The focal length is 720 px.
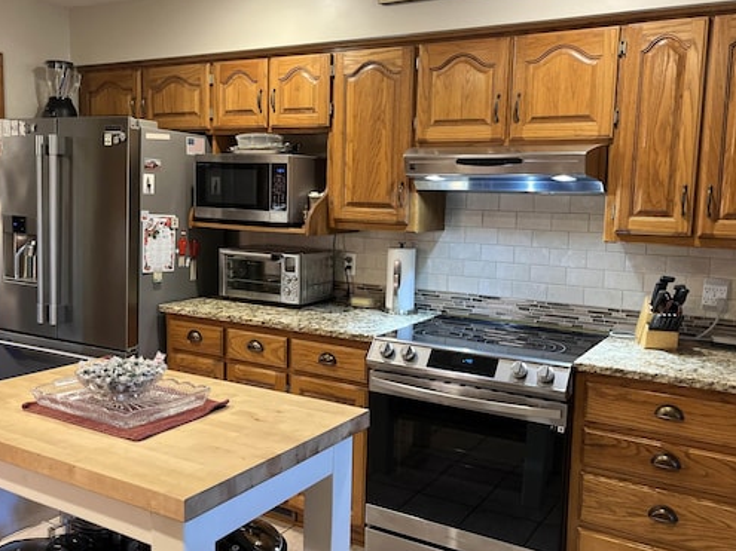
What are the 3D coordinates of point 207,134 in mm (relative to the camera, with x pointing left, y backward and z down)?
(845, -3777, -743)

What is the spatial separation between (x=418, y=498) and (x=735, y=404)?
120cm

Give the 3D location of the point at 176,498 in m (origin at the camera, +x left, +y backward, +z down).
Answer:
(0.33, -1.23, 0.38)

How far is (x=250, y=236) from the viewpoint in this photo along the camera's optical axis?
405 centimetres

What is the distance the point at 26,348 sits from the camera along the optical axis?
3.65m

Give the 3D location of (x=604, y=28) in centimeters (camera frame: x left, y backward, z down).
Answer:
(-89, -275, -93)

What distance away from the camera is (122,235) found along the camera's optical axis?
3331 mm

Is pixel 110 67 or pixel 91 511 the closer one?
pixel 91 511

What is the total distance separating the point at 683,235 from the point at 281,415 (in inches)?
68.9

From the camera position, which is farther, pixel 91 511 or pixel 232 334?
pixel 232 334

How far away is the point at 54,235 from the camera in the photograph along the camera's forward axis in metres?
3.50

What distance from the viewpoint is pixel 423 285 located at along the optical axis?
355 cm

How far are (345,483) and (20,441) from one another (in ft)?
2.33

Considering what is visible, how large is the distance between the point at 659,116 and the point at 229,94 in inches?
79.7

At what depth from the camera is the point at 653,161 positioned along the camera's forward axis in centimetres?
272

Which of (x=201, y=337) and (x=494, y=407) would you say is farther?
(x=201, y=337)

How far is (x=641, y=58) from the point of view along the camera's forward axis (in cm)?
269

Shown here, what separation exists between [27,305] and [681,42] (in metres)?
3.21

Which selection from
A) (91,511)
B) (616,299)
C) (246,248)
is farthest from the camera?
(246,248)

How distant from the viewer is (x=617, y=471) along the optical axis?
8.36ft

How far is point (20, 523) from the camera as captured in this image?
1.89m

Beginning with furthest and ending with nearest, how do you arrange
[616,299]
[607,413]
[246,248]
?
[246,248] > [616,299] > [607,413]

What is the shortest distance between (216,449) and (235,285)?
2257mm
